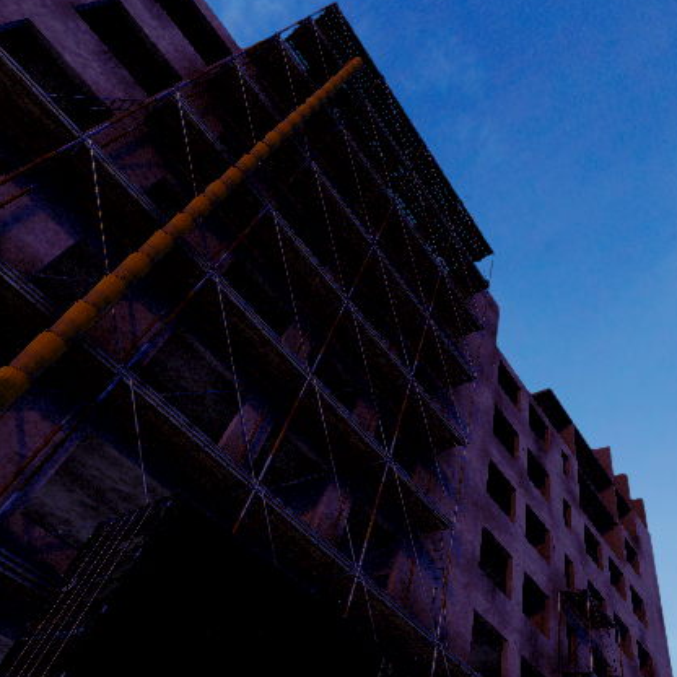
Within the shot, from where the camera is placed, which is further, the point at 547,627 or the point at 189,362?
the point at 547,627

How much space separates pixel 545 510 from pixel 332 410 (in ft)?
64.1

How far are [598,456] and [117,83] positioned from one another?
45.2m

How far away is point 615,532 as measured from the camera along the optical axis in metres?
38.6

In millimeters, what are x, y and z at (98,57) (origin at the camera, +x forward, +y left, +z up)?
(16345, 6960, 8118)

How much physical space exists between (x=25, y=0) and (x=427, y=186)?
21495 millimetres

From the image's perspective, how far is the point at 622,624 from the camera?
32213 mm

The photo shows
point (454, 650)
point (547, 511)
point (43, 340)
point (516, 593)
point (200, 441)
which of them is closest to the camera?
point (43, 340)

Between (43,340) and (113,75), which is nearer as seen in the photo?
(43,340)

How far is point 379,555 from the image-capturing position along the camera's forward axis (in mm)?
19138

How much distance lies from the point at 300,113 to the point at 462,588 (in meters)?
19.1

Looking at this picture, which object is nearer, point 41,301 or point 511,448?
point 41,301

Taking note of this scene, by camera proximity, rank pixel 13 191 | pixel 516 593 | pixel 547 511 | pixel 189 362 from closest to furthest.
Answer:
pixel 13 191 → pixel 189 362 → pixel 516 593 → pixel 547 511

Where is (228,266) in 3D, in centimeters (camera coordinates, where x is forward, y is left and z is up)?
(1879, 380, 245)

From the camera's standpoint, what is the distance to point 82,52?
1594 centimetres

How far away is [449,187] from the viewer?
1233 inches

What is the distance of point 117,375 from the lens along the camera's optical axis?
1086 cm

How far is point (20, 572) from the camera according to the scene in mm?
8262

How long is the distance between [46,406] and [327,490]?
8657mm

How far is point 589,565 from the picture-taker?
102 feet

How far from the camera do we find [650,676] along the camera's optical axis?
33047 millimetres

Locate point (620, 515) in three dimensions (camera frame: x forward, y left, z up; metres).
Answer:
(43.70, -25.04, -15.70)

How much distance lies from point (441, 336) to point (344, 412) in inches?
340
